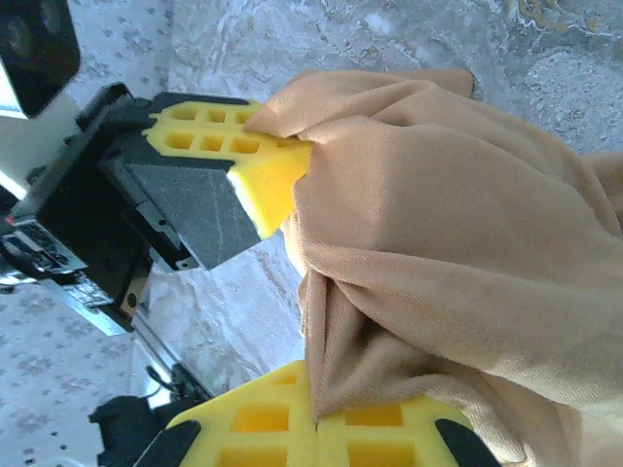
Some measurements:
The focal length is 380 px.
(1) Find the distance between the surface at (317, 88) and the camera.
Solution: Somewhere near 5 inches.
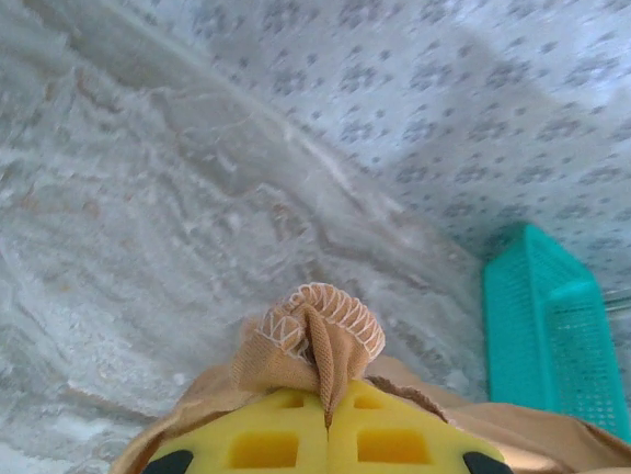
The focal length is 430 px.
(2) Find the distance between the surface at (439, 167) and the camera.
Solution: Somewhere near 25 inches.
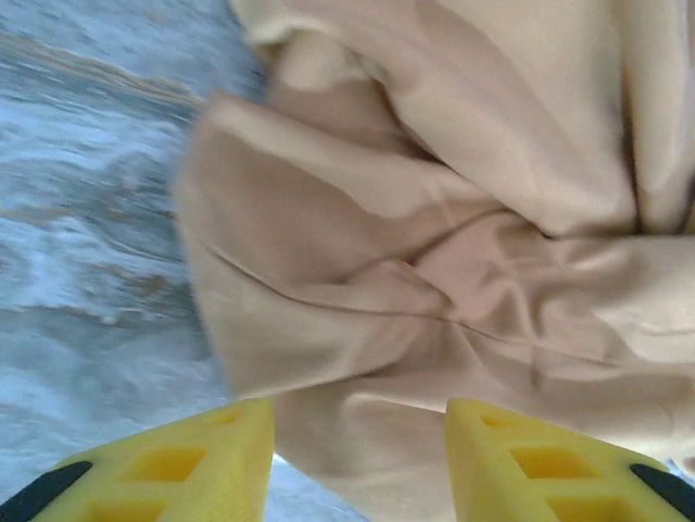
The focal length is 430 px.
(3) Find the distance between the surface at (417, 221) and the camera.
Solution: Somewhere near 5 inches.
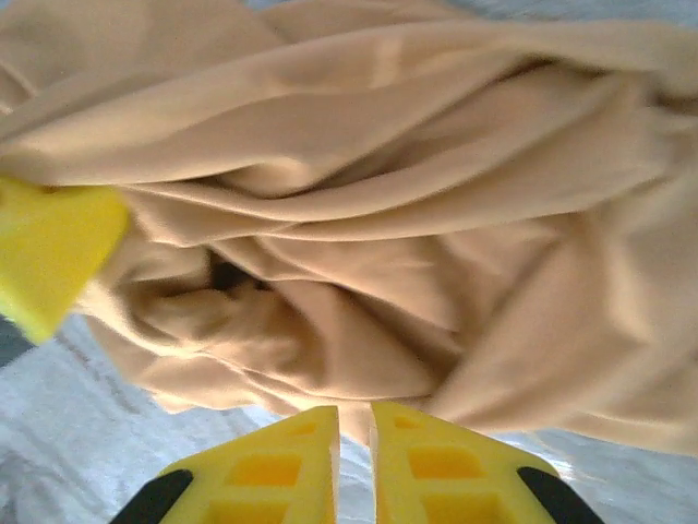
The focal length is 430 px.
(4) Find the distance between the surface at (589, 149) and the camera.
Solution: Somewhere near 5 inches.
